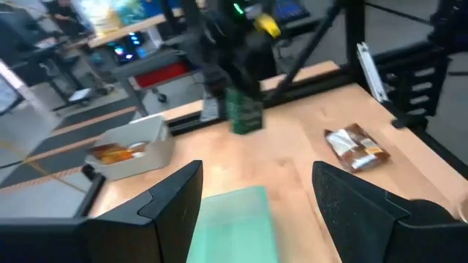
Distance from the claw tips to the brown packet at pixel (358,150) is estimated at 16 in.
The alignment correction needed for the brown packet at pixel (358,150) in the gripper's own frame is 9 in right and 5 in down.
